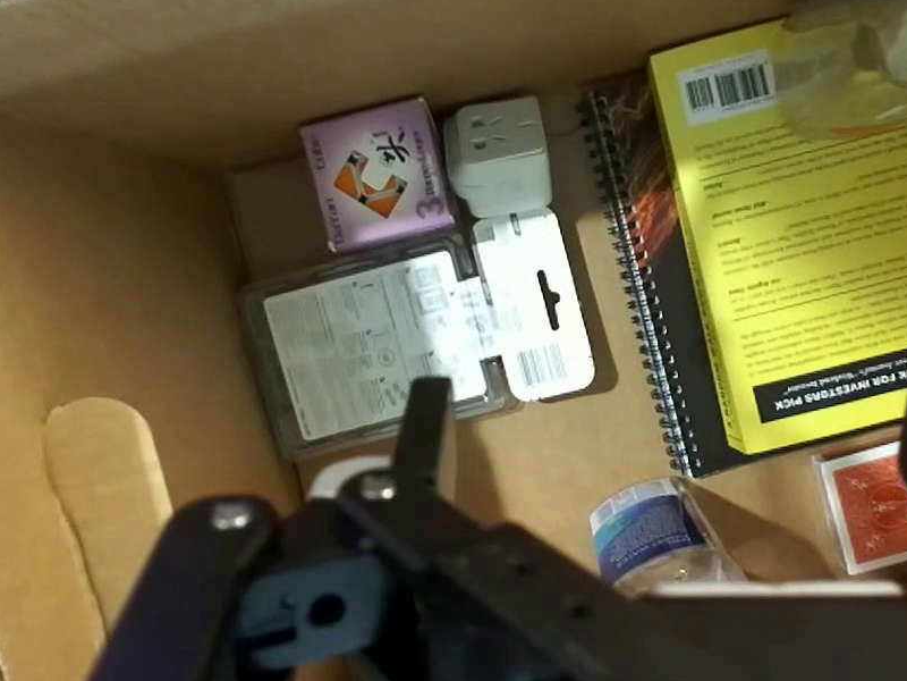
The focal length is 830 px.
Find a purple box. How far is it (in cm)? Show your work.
Pixel: (379, 177)
Edge pixels: (362, 110), (396, 242)
Size in pixels = √((396 - 362)² + (242 - 110)²) = 136 px
Actual size ≈ 6.3 cm
Depth = focal length × actual size / size in pixels = 830 × 6.3 / 136 = 38.4 cm
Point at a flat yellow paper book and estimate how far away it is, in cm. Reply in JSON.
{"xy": [818, 240], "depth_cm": 41.4}
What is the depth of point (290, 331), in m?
0.435
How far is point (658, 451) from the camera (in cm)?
45.7
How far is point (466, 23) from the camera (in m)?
0.306
